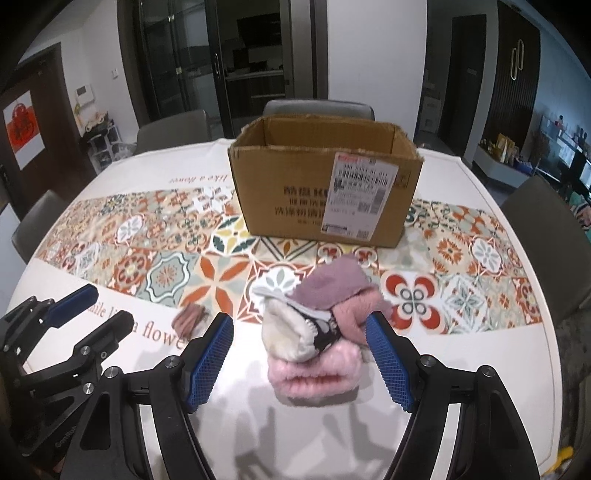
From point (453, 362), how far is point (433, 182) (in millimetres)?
419

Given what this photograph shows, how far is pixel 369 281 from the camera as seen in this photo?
0.294 m

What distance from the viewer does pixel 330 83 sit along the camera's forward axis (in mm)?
1083

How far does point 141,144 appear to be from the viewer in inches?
27.66

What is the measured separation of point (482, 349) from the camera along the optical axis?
21.0 centimetres

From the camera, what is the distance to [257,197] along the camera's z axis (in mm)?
293

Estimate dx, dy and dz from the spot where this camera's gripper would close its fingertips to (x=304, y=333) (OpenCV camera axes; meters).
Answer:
(0.003, 0.025, 0.042)

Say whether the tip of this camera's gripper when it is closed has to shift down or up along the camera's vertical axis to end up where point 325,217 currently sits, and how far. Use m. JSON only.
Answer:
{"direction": "up", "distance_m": 0.086}

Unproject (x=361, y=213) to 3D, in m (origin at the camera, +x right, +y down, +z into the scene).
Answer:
(0.081, -0.053, 0.286)

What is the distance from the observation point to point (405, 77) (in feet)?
3.094

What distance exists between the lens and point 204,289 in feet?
0.974

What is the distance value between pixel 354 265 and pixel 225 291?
0.179m

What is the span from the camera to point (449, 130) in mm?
2343

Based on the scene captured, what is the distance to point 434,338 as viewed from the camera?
0.233 meters

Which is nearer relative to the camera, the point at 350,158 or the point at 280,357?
the point at 280,357

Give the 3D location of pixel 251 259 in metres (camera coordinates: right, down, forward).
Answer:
(-0.069, 0.007, 0.328)

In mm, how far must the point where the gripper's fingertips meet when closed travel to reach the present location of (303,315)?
64

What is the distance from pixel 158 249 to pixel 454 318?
483 millimetres

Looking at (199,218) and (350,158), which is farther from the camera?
(199,218)

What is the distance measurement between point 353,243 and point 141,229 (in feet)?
1.372

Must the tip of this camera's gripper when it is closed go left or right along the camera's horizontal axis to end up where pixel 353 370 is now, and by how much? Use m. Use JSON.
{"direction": "right", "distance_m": 0.046}

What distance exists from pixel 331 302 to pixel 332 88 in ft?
4.538

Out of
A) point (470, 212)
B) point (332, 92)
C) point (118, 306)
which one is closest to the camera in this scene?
point (118, 306)

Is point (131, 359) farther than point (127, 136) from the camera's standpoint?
No

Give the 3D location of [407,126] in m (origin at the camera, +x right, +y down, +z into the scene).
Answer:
(0.711, -0.834, 1.191)

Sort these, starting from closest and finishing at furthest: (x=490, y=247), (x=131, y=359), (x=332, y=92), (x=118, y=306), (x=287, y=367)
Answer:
(x=287, y=367) → (x=131, y=359) → (x=118, y=306) → (x=490, y=247) → (x=332, y=92)

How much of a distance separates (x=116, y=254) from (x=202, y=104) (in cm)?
157.9
